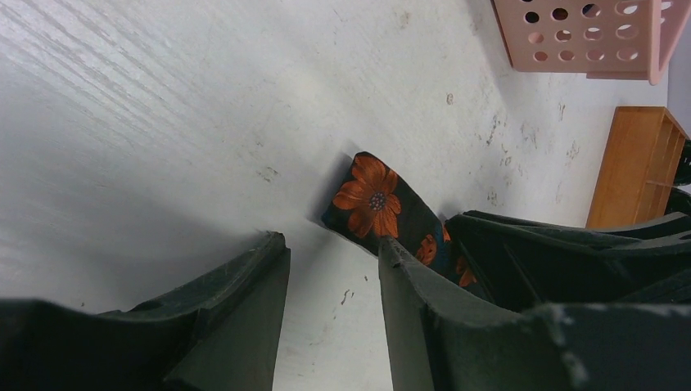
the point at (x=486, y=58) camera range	23.2 centimeters.
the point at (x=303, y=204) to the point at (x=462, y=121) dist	12.8 centimeters.
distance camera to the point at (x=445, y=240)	21.8 centimeters.
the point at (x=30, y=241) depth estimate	9.8 centimeters.
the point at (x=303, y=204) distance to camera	15.8 centimeters.
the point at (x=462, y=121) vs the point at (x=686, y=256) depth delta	7.4 centimeters.
